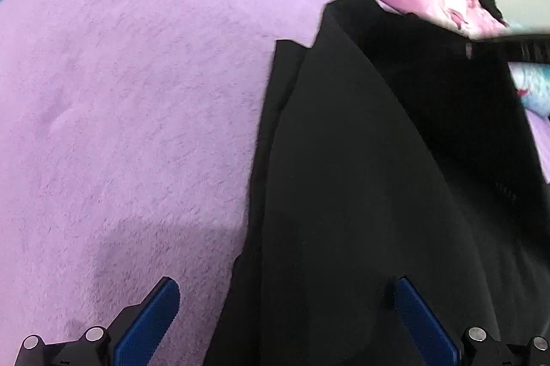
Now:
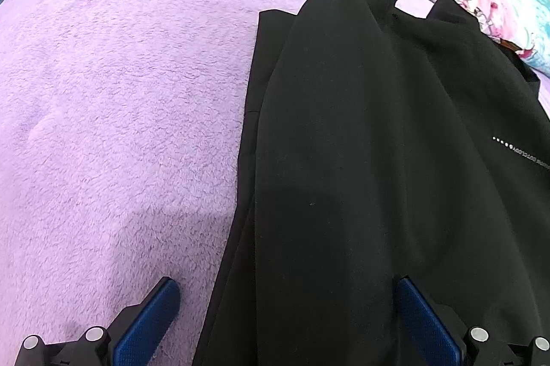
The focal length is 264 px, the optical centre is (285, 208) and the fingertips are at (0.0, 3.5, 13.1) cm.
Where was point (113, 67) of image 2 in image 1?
[139, 71]
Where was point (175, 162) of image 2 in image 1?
[196, 175]
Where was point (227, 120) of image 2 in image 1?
[242, 143]
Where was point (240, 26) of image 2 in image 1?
[257, 51]
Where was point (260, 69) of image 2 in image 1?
[273, 98]
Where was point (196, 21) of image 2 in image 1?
[218, 40]
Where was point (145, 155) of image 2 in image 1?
[169, 164]
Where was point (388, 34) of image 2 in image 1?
[396, 74]
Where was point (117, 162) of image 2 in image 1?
[143, 166]
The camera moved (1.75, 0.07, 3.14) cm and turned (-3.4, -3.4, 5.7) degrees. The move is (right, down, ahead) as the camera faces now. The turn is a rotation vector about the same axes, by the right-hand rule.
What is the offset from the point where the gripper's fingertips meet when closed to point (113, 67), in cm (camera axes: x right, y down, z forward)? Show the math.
Same point in image 1: (139, 71)
Lens distortion: too large to triangulate
Depth by eye ≈ 16.1 cm
Right of the camera ≈ -14.3 cm
Down from the camera ≈ -11.8 cm
Offset = (right, down, depth) − fingertips = (-14.3, -11.8, 16.1) − (0.0, 3.5, 13.1) = (-14.3, -15.3, 3.0) cm
Between the fingers? no
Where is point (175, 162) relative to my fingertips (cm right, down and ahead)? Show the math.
Same point in image 1: (196, 175)
Lens distortion: too large to triangulate
Depth by eye ≈ 14.6 cm
Right of the camera ≈ -6.5 cm
Down from the camera ≈ -2.8 cm
Offset = (right, down, depth) − fingertips = (-6.5, -2.8, 14.6) − (0.0, 3.5, 13.1) = (-6.5, -6.3, 1.5) cm
Between the fingers? no
